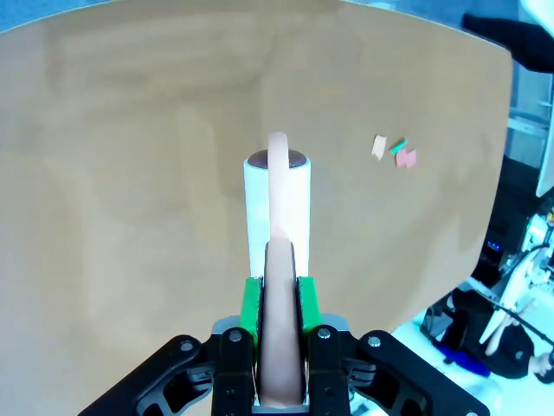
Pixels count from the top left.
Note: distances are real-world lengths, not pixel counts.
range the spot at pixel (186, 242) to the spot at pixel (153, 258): 4 cm
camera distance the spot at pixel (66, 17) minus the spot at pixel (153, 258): -12 cm
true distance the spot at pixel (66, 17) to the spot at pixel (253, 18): 17 cm
